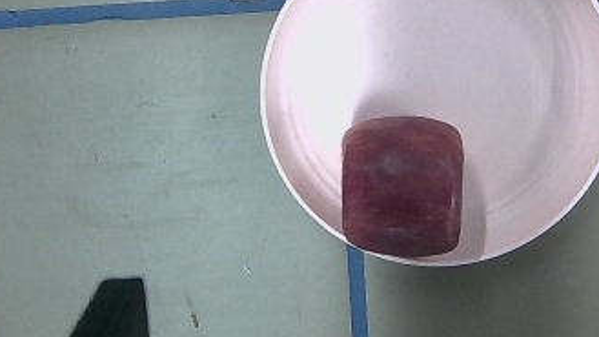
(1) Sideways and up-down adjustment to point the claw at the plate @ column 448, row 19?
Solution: Right by 4.2 cm and up by 1.1 cm.
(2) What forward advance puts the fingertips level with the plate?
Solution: 33.0 cm.
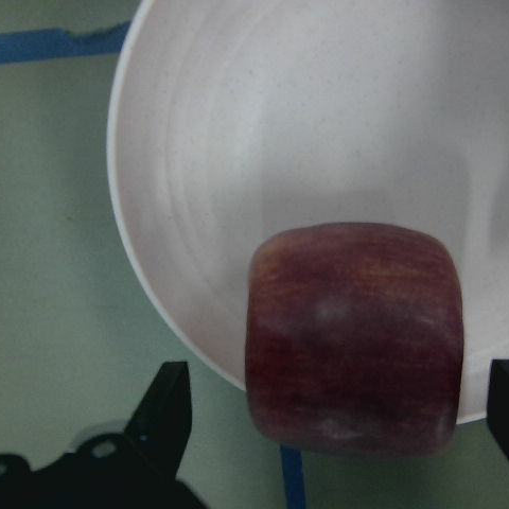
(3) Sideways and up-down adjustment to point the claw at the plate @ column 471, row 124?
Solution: Right by 4.8 cm and up by 7.9 cm.
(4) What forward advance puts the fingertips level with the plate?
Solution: 3.6 cm.
